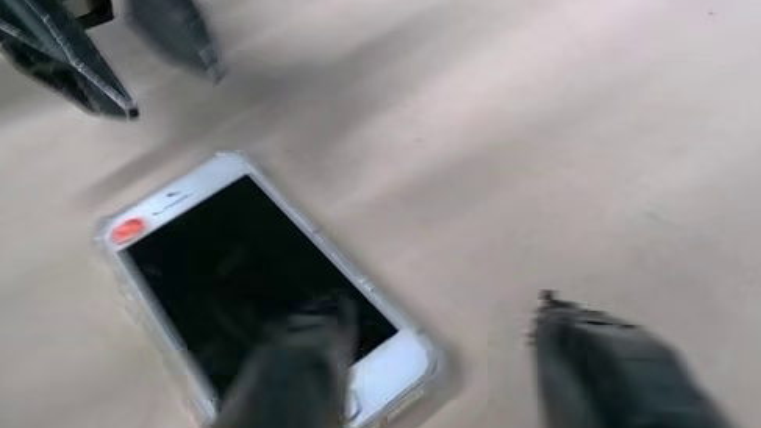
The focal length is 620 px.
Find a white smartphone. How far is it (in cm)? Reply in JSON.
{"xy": [219, 258], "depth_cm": 19.0}
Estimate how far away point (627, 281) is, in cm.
16.3
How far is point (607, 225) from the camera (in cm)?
17.6
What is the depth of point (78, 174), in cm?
23.4
